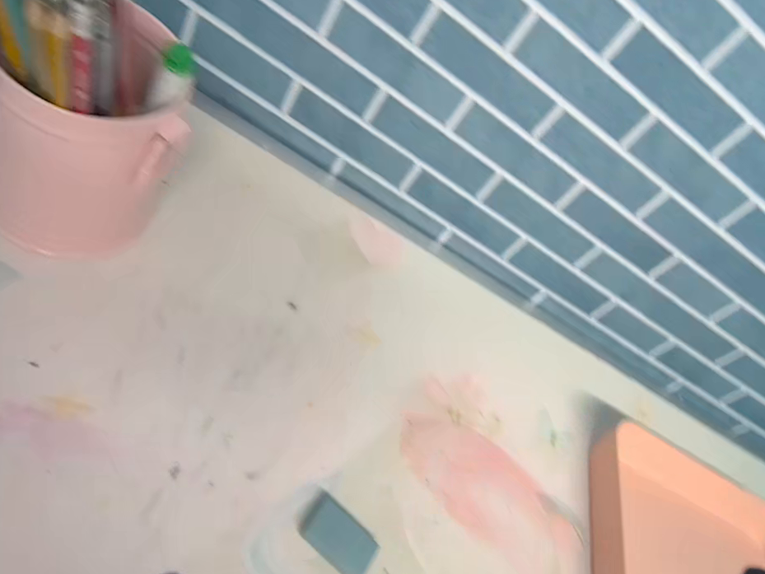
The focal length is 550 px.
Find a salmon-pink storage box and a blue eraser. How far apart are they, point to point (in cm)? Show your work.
Salmon-pink storage box: pixel (683, 530), depth ≈ 53.5 cm
Blue eraser: pixel (332, 530), depth ≈ 34.5 cm
Difference in the image plane ≈ 30.8 cm
Depth difference = 53.5 − 34.5 = 19.0 cm
Total distance = √(difference in the image plane² + depth difference²) = √(30.8² + 19.0²) = 36.2 cm
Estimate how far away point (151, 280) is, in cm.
35.9
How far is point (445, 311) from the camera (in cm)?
49.9
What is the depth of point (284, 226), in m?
0.444
